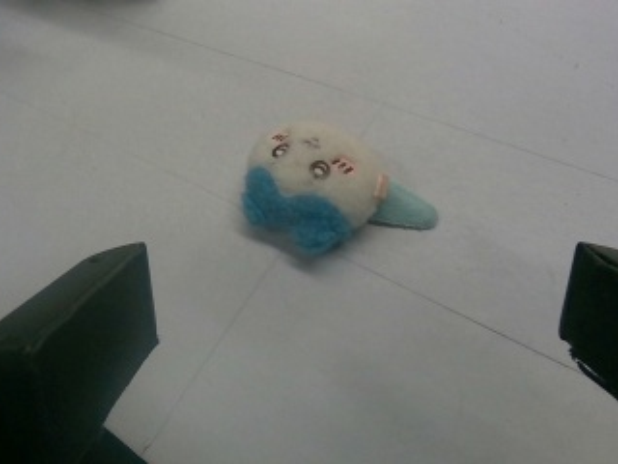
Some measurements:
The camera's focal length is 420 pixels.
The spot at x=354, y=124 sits 22.6 cm from the camera.
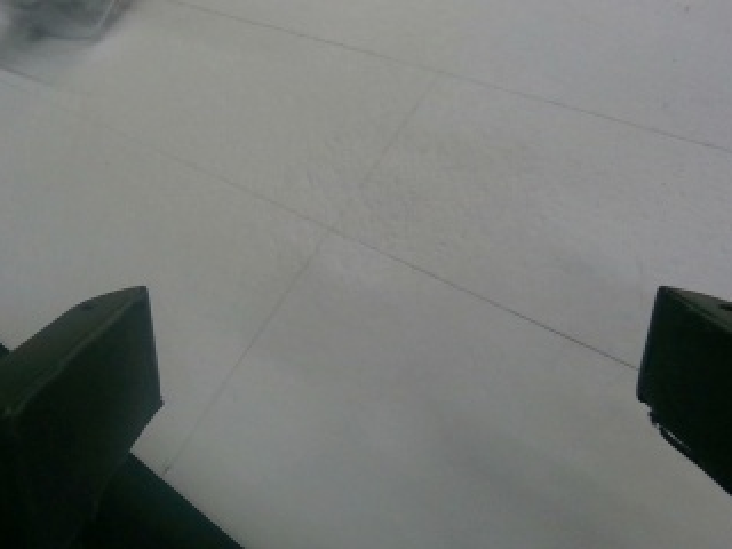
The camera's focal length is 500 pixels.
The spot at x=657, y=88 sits 20.2 cm from the camera.
